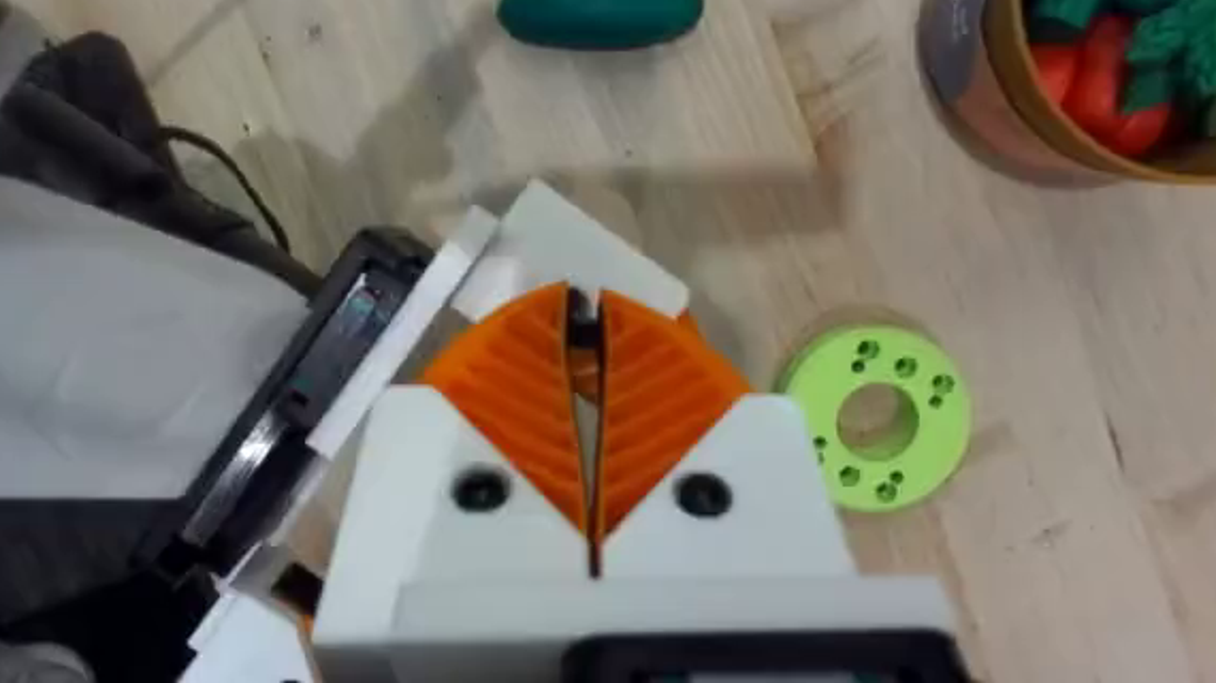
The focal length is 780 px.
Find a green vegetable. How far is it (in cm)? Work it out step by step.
Position in the image: (600, 9)
Edge pixels: (496, 7), (702, 7)
Size in the image = 702 - 496 = 206 px
Actual size: about 9.1 cm
Depth = focal length * actual size / size in the image = 780 * 9.1 / 206 = 34.5 cm
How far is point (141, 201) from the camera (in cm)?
20.4
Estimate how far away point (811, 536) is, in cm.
11.1
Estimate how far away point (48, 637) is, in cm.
143.7
